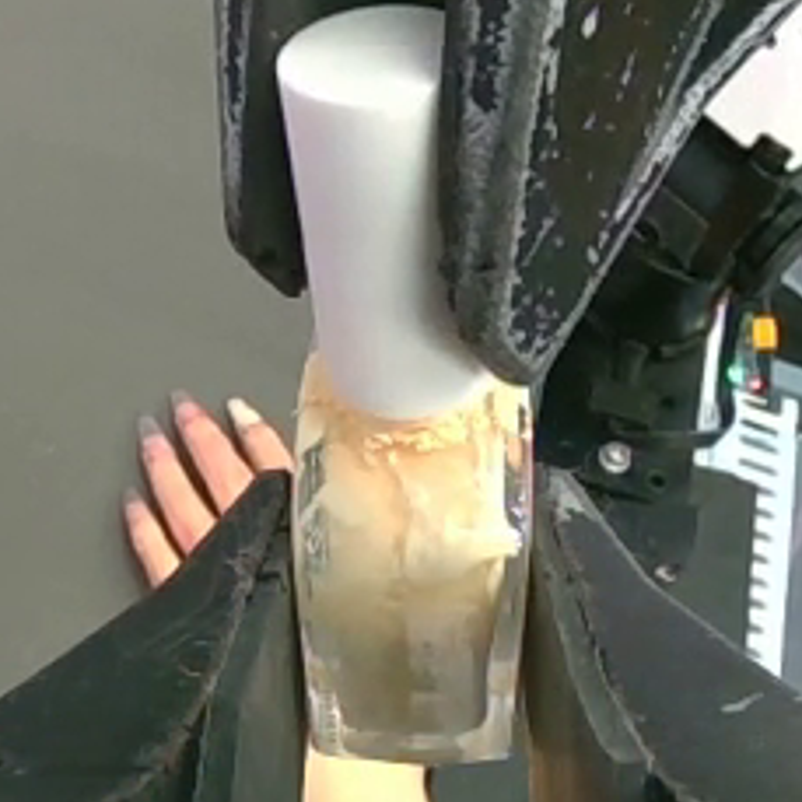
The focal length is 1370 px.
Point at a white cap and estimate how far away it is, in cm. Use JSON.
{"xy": [362, 204], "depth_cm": 10.2}
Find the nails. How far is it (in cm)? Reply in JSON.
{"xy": [180, 401], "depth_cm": 54.1}
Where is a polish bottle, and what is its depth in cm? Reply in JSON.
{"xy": [397, 537], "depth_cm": 11.2}
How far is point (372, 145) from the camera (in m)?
0.10
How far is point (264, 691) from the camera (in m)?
0.10
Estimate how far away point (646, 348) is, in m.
0.58
